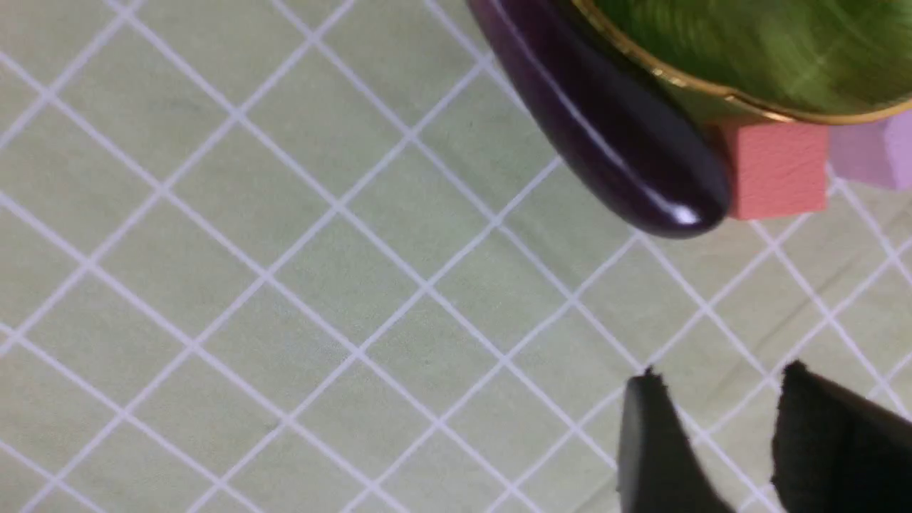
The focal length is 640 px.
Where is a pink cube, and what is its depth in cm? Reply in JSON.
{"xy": [776, 179], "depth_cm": 24.0}
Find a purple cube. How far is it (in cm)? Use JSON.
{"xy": [869, 157], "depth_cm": 25.4}
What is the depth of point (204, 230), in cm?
24.4
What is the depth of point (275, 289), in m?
0.254
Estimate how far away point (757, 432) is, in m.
0.308
